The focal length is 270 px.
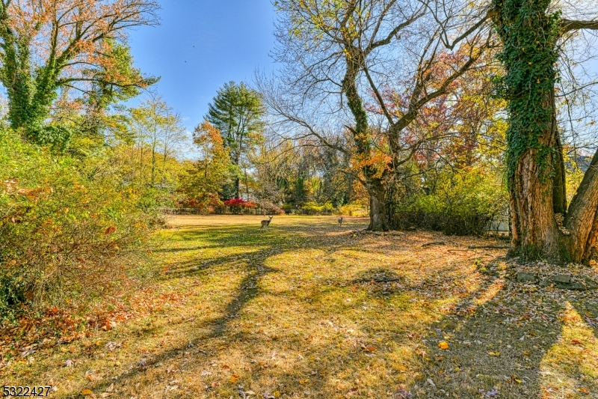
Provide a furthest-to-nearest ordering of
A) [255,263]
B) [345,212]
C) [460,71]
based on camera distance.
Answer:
[345,212]
[460,71]
[255,263]

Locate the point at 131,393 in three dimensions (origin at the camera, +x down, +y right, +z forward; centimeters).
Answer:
(167, -145, 234)

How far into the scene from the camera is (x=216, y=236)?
37.9ft

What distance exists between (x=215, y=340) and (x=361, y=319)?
1.94 m

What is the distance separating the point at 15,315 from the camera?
3201 millimetres

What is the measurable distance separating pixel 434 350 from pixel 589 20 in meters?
8.05

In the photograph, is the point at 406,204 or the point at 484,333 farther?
the point at 406,204

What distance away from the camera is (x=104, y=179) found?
5.12 m

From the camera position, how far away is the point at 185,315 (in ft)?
13.0

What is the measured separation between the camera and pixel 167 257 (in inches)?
283

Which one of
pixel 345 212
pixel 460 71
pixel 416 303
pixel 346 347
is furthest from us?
pixel 345 212

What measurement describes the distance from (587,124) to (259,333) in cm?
961

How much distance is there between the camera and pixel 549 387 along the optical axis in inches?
91.6

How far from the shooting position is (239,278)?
5.78 meters

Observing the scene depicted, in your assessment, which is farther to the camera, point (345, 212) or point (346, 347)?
point (345, 212)

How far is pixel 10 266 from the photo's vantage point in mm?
2834

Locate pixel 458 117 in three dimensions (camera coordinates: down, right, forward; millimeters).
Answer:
(-2755, 5348, 9102)

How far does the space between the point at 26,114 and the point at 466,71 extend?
1841 centimetres

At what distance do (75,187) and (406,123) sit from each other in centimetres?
1054

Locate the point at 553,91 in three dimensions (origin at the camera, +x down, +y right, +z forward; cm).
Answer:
(-228, 540, 576)

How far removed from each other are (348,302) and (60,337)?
3.79 meters

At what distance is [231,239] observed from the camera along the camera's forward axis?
35.3 ft

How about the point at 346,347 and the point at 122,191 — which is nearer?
the point at 346,347
